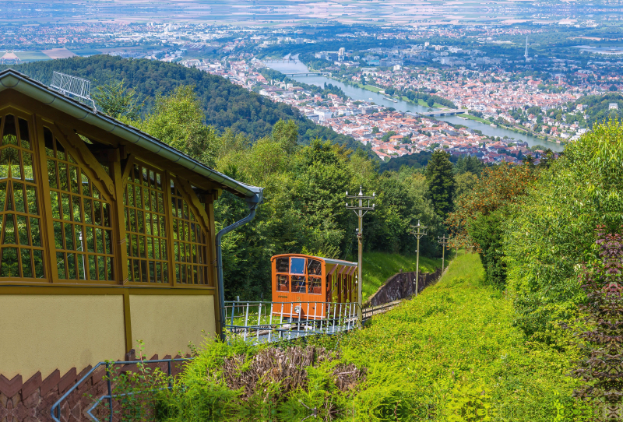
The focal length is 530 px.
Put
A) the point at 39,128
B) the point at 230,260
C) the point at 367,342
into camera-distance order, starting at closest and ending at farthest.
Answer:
the point at 39,128 → the point at 367,342 → the point at 230,260

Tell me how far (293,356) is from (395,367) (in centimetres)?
262

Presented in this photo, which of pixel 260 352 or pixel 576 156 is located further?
pixel 576 156

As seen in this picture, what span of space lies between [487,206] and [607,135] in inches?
1146

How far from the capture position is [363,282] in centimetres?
4759

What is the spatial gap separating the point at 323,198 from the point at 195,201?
41.6 meters

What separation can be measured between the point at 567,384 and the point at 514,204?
2810 centimetres

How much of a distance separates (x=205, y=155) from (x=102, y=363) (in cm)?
3034

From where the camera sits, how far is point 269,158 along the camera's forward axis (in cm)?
5347

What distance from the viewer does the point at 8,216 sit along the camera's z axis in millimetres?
9500

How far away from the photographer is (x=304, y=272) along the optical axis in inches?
888

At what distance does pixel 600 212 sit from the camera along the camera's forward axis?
16.7 m

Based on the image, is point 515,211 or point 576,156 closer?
point 576,156

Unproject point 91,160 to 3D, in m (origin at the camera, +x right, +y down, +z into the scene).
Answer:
(-3.08, -0.70, 7.45)

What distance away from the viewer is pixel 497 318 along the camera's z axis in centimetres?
2558

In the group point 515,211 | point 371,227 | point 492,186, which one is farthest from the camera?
point 371,227

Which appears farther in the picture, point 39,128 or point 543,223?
point 543,223

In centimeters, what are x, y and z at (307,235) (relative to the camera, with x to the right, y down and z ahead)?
(-37, 209, 4538)

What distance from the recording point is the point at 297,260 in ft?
74.8

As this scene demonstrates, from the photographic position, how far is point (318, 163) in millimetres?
54219

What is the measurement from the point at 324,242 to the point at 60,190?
1615 inches

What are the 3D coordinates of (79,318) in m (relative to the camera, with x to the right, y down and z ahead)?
(-3.06, 1.41, 7.01)

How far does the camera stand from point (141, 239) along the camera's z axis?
8.93 m
